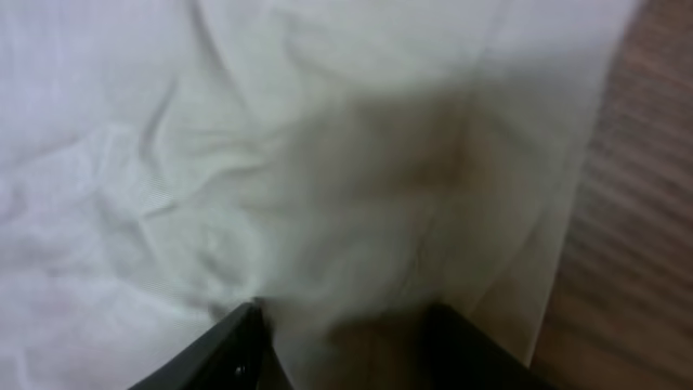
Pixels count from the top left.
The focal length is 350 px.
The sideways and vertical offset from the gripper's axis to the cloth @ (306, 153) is 1cm to the left and 4cm up.
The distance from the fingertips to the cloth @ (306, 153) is 5cm.
